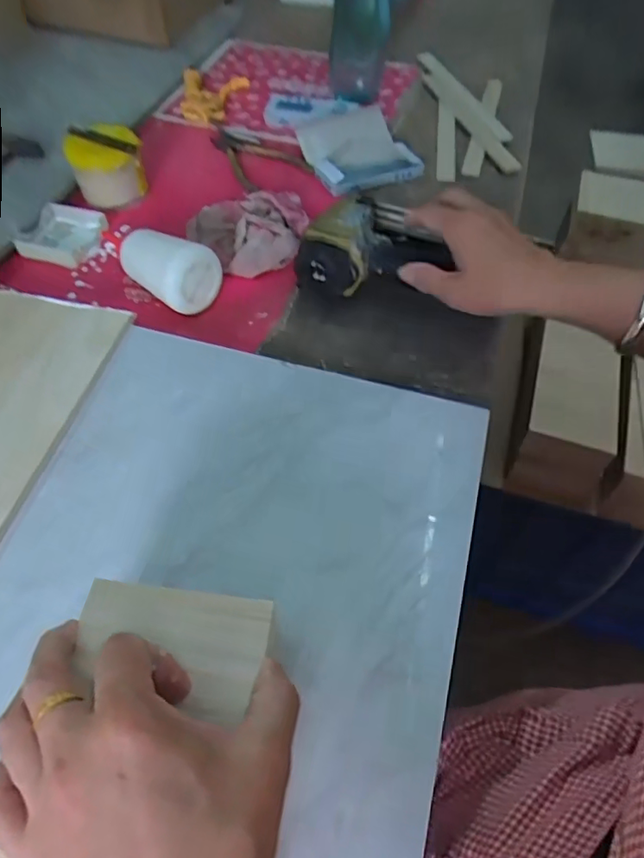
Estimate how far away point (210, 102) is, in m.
0.762
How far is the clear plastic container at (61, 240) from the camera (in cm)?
59.6
